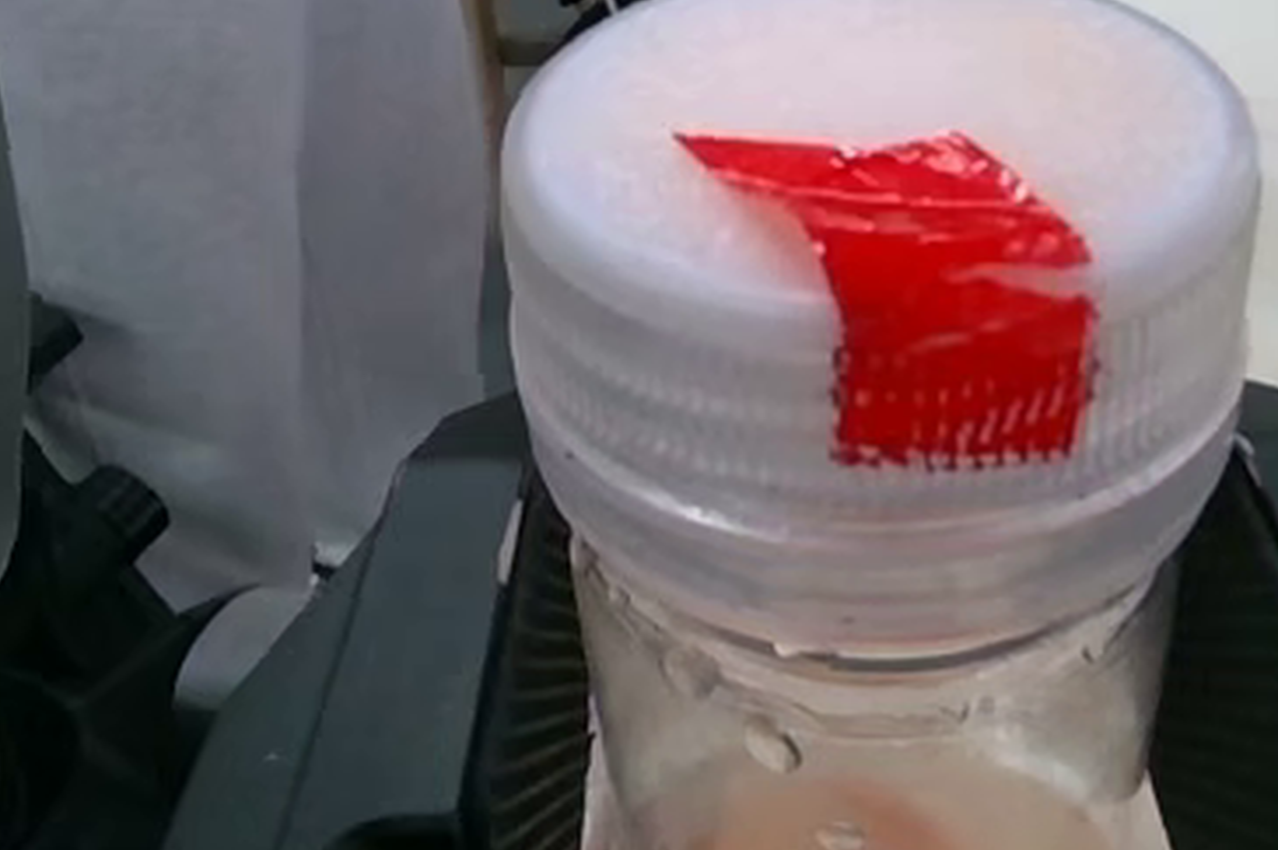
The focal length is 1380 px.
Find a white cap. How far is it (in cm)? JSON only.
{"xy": [681, 327], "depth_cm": 5.8}
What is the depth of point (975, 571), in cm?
6.2
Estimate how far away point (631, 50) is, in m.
0.069
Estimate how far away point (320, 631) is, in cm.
6.3
